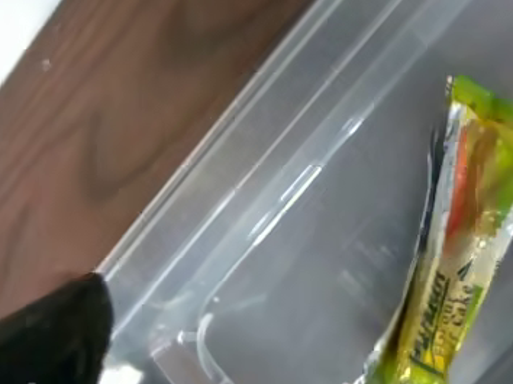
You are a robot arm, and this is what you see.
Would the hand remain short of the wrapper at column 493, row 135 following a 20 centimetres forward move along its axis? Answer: No.
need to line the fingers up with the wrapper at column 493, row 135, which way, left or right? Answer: Right.
